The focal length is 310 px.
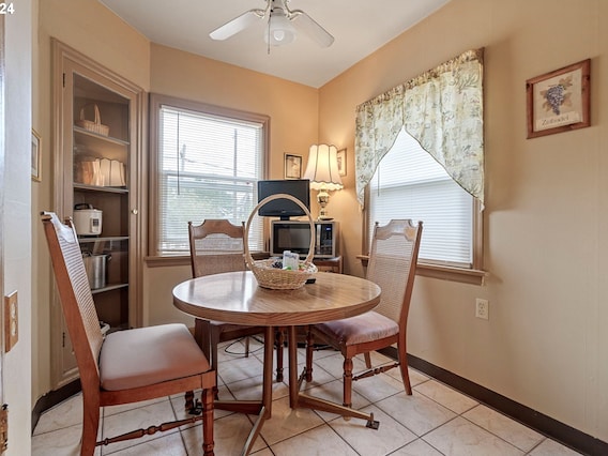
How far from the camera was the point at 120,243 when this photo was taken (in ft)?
8.24

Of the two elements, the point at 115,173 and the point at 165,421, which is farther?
the point at 115,173

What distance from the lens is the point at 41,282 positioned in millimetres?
1846

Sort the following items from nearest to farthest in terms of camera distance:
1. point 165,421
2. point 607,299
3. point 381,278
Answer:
1. point 607,299
2. point 165,421
3. point 381,278

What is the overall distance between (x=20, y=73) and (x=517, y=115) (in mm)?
2159

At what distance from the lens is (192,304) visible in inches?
50.1

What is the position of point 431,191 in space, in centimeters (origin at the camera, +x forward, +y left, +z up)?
(228, -95, 28)

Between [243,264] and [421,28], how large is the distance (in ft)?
7.43

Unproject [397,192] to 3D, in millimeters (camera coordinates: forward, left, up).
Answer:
(2551, -782, 300)

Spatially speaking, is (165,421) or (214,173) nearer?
(165,421)

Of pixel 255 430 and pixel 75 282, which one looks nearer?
pixel 75 282

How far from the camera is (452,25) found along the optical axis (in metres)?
2.10

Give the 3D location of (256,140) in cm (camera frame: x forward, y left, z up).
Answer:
(323, 50, 92)

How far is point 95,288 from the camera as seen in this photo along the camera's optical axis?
2298mm

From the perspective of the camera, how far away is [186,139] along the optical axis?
9.48 ft

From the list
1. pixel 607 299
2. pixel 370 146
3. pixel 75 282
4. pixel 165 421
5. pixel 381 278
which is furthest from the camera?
pixel 370 146

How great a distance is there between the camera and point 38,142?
5.85 feet

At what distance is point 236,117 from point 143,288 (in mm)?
1802

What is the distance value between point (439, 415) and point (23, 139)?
7.14 ft

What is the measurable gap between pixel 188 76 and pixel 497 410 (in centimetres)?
348

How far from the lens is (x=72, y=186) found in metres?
2.06

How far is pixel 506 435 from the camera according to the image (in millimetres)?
1599

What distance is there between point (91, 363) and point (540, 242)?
217 cm
